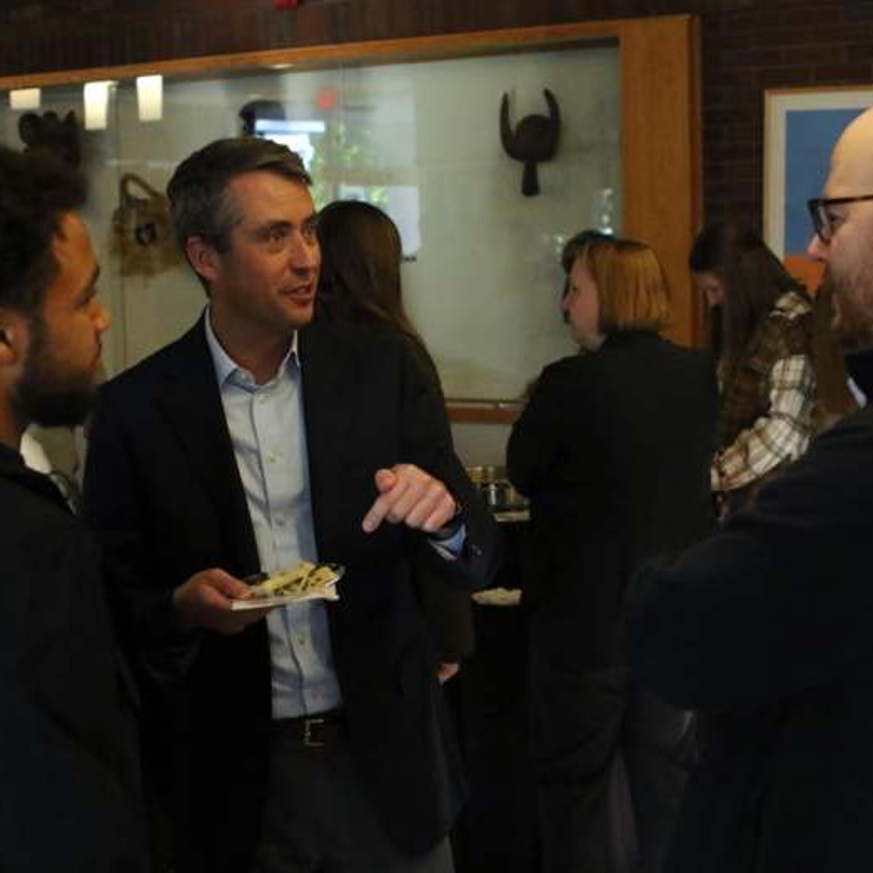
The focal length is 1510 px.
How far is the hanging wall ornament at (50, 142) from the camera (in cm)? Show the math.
Endpoints: (18, 137), (82, 137)
Physical size ≈ 31.2 cm
Size in pixels = 82 − 18 = 64 px
Distance = focal length × physical size ÷ size in pixels = 1510 × 31.2 ÷ 64 = 736.1 cm
